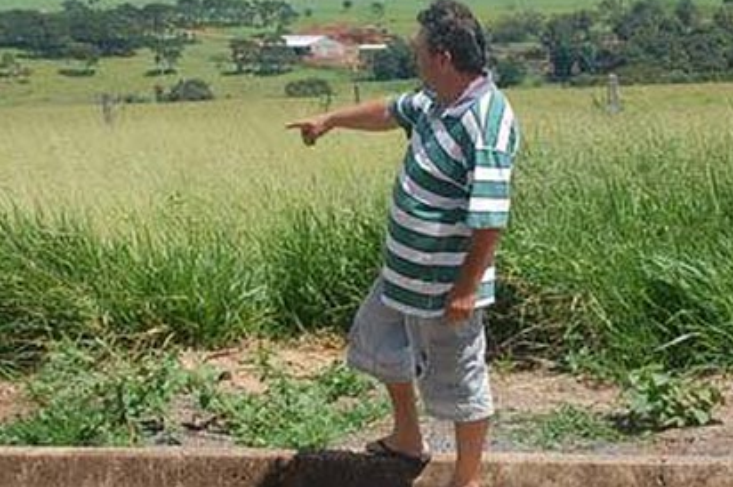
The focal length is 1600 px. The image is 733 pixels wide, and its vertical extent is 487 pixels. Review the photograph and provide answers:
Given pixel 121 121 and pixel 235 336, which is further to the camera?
pixel 121 121

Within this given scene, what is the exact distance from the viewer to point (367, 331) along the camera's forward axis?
18.0 feet

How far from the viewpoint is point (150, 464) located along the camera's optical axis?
581 centimetres

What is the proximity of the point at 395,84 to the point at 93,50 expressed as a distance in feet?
69.6

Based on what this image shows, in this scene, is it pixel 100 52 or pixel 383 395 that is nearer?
pixel 383 395

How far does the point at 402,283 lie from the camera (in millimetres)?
5188

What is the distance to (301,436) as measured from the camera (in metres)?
6.15

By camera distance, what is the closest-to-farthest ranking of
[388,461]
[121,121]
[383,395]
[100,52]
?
[388,461] → [383,395] → [121,121] → [100,52]

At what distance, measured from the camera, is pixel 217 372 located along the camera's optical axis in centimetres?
736

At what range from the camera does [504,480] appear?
5.57 meters

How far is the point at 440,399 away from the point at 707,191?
3555mm

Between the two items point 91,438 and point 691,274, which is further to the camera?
point 691,274

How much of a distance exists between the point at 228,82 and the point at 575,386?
95.4 ft

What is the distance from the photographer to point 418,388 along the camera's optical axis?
545cm

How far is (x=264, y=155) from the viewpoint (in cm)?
1312

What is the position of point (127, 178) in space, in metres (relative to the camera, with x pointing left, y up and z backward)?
(1.60, 0.43, -10.63)

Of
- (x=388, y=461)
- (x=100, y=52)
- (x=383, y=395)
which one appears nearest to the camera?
(x=388, y=461)

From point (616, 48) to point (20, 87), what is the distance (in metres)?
24.3

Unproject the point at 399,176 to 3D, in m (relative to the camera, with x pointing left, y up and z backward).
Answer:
(-0.11, 0.22, -5.25)

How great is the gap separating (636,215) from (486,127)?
3.37 meters

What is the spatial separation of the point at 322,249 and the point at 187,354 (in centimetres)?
96

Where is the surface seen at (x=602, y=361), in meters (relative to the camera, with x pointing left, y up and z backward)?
(-1.08, -0.54, -7.34)

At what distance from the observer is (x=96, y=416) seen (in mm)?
6435
